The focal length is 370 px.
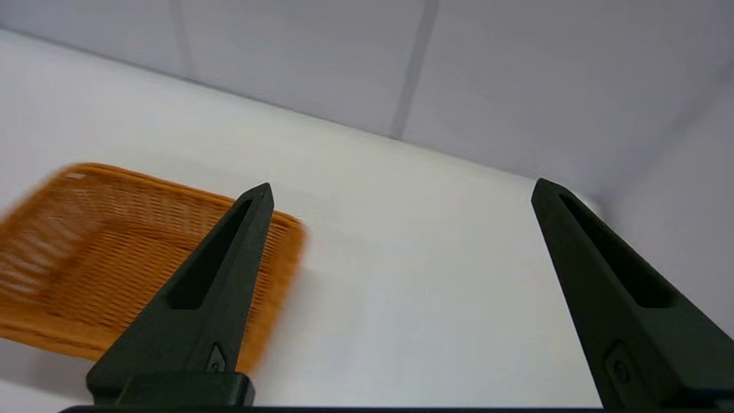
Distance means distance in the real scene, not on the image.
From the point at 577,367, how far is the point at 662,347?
0.481m

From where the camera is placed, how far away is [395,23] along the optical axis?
55.4 centimetres

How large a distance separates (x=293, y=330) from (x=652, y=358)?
42.0 cm

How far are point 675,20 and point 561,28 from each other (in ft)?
0.421

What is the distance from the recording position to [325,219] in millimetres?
564

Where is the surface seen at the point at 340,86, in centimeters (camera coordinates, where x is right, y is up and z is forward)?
(-4.7, 21.1, 65.2)

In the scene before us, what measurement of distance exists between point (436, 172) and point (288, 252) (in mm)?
339

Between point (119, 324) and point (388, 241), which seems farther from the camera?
point (388, 241)

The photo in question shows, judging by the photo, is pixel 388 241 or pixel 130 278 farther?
pixel 388 241

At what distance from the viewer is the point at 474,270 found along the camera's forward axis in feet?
1.774

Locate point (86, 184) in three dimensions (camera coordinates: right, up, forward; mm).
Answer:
(-340, 27, 444)

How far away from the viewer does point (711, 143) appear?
0.478 m

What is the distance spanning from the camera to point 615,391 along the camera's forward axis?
8.4 cm

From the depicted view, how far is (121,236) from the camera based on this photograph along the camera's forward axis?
482 mm

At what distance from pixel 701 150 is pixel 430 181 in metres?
0.373

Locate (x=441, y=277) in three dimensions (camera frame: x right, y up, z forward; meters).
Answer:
(0.104, -0.100, 0.525)

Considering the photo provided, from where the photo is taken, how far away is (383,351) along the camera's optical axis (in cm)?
44.4

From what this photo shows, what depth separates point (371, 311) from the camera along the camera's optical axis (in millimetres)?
477

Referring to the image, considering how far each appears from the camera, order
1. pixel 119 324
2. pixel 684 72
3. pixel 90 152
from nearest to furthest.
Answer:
1. pixel 119 324
2. pixel 684 72
3. pixel 90 152

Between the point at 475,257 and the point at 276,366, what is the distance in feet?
1.041

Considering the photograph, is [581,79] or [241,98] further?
[241,98]

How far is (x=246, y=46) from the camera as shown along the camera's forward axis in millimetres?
645

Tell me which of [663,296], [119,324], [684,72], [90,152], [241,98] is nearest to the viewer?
[663,296]
